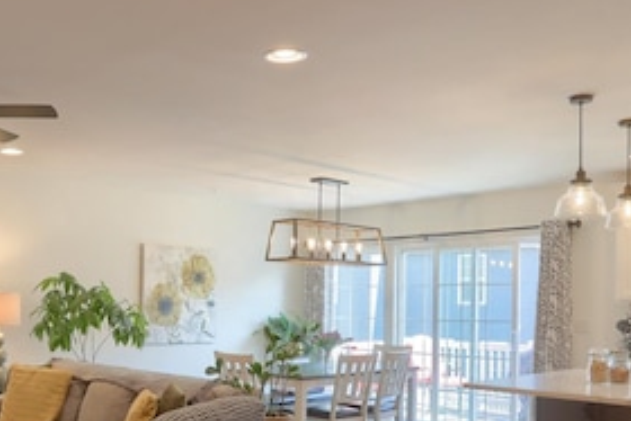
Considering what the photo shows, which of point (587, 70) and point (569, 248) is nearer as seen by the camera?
point (587, 70)

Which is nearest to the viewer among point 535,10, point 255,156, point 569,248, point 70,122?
point 535,10

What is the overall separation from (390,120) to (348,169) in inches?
63.2

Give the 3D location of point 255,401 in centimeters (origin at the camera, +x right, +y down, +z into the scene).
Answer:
(-21, 67, 253)

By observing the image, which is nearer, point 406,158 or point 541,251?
point 406,158

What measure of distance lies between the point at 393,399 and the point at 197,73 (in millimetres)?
3918

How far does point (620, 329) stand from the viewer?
6.46 m

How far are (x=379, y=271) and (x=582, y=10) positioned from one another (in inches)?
218

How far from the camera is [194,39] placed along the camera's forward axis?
10.3 ft

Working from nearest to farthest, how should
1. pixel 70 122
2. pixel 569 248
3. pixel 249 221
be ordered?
pixel 70 122 < pixel 569 248 < pixel 249 221

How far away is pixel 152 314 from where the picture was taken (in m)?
7.09

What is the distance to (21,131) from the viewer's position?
15.2ft

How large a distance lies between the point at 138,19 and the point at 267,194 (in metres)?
4.64

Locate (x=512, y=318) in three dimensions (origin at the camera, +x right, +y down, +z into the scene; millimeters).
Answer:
(1813, 1052, 7371)

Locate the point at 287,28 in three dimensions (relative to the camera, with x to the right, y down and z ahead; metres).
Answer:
(-0.13, -0.71, 3.06)

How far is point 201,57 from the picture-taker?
3359 mm

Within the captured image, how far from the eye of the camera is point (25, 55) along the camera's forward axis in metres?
3.24

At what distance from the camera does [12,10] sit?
2746 mm

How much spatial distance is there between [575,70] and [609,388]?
1645mm

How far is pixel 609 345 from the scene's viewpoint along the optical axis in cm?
663

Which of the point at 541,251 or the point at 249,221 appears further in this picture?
the point at 249,221

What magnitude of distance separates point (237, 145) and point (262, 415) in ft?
9.31

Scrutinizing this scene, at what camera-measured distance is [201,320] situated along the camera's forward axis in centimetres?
759
